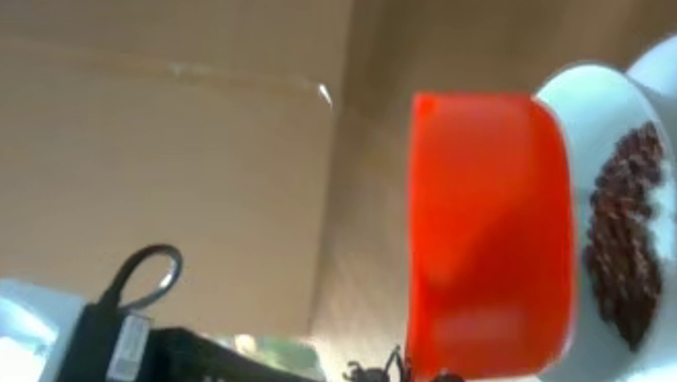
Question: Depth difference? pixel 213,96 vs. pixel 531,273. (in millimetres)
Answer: 908mm more distance.

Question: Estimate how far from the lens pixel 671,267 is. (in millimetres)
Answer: The camera is 183mm from pixel 671,267.

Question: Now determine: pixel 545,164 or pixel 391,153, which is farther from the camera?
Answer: Probably pixel 391,153.

